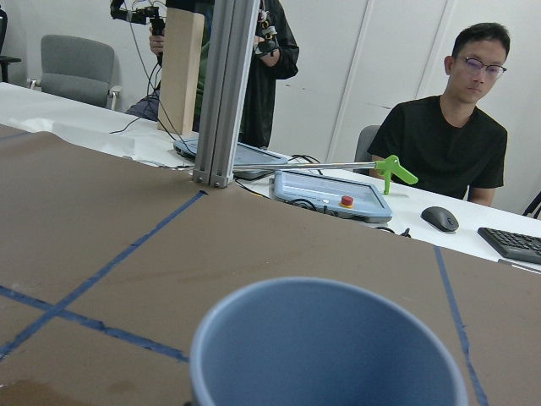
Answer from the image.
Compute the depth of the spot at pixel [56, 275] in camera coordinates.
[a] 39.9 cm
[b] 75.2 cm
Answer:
[a]
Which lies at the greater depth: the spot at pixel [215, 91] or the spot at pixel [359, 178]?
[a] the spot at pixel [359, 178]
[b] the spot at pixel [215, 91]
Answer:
[a]
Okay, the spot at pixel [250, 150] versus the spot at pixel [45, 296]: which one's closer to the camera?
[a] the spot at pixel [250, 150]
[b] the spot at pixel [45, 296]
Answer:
[b]
